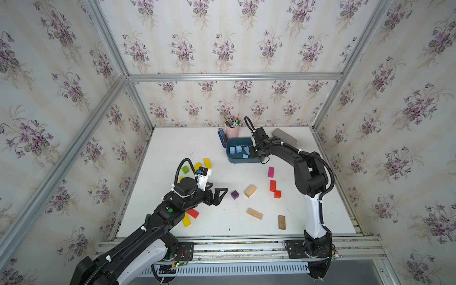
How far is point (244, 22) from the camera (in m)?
0.805
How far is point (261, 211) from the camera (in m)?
0.859
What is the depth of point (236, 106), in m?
1.152
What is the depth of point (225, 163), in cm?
103.0
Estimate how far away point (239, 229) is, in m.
0.807
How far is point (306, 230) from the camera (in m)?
0.671
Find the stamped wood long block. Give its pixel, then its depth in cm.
(251, 211), 84.4 cm
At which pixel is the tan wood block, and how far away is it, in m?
(252, 188), 0.919 m
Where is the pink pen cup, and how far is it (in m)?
(230, 132), 1.132 m
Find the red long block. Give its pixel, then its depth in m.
(272, 182), 0.954 m
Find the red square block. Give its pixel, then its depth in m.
(277, 194), 0.902 m
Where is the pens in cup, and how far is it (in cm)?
(232, 122), 112.5 cm
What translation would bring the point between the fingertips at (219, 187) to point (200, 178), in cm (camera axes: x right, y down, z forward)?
-7.4, -5.5, -8.1
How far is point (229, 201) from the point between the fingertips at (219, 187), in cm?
17.5
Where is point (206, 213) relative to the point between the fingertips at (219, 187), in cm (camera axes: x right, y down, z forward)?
-7.0, 14.9, 8.3
